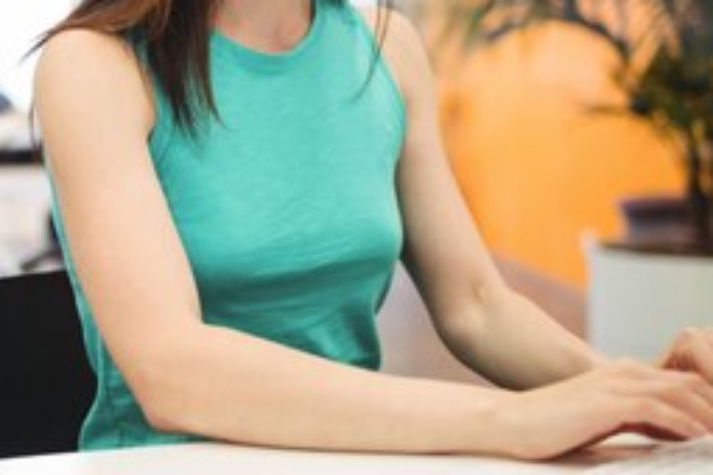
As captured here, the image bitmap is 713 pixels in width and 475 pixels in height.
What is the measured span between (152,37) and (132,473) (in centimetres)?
49

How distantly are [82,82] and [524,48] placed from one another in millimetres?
3737

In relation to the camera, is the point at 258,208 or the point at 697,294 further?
the point at 697,294

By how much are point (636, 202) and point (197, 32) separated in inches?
126

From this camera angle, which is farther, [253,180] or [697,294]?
[697,294]

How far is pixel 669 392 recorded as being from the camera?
99 centimetres

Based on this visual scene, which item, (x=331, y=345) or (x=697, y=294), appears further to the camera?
(x=697, y=294)

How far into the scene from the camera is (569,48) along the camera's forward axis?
15.7 ft

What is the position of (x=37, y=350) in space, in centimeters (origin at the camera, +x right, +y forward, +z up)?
(-32, 141, -11)

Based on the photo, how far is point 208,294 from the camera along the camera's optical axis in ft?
4.26

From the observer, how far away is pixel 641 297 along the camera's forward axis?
3488 millimetres

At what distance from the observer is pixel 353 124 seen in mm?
1367

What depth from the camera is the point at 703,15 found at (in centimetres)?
363

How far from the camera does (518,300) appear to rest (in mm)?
1349

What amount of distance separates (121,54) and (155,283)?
0.26m

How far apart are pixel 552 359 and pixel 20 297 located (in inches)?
20.5

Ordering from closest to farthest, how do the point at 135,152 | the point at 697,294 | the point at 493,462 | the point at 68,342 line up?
1. the point at 493,462
2. the point at 135,152
3. the point at 68,342
4. the point at 697,294

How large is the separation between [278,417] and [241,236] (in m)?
0.30

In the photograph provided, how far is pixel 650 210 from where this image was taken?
4304 mm

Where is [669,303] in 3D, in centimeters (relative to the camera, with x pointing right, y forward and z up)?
(72, 345, -15)

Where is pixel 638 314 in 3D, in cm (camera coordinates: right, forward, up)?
(66, 350, -18)

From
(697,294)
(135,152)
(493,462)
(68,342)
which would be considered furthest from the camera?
(697,294)

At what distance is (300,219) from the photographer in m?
1.30
